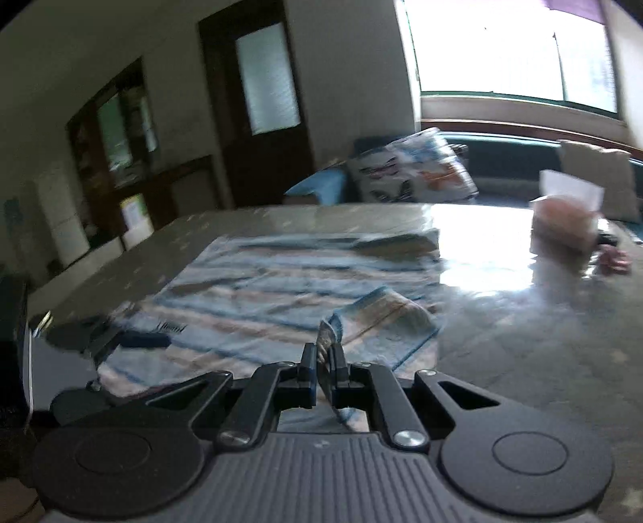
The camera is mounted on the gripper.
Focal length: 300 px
Check which of point column 551, row 316 and point column 496, row 94 is farther from the camera. -> Point column 496, row 94
How far from the camera would you say point column 541, row 363 is? Round it. -> 0.2 m
Can you tell how far point column 371, row 196 is from the camera? Round it. -> 1.5 m
How far is point column 351, row 268 from me, looking through this camera? Round it. -> 0.4 m
Quick one: depth of point column 107, row 100? Round it. -> 2.7 m
how far apart point column 551, row 316 and point column 496, row 94
Round it. -> 2.5 m
